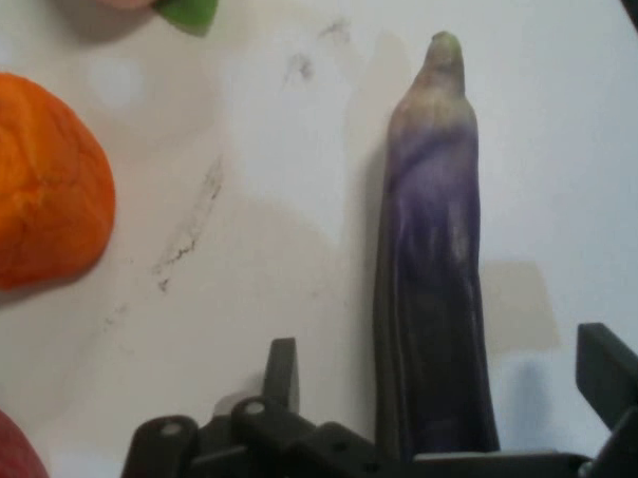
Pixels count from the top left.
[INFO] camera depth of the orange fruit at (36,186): 17.8 cm
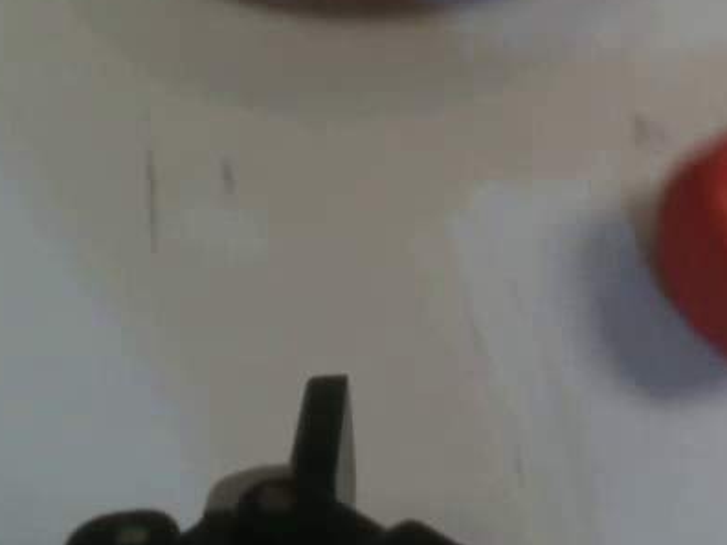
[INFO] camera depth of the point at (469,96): 34.7 cm
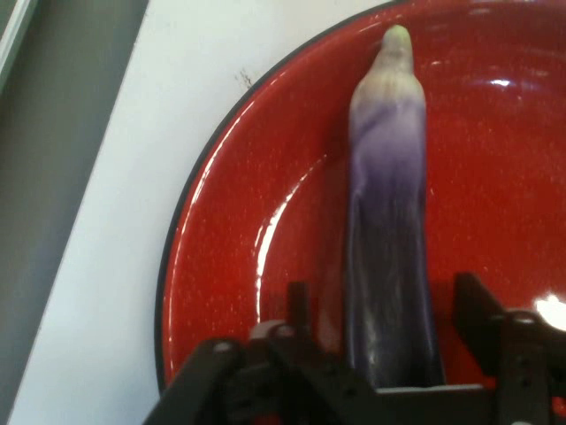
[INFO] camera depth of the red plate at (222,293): 20.9 cm
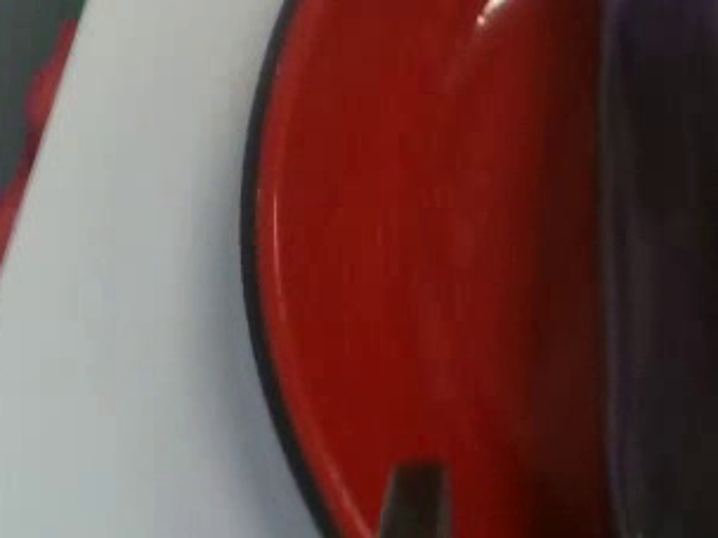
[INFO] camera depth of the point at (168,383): 30.0 cm
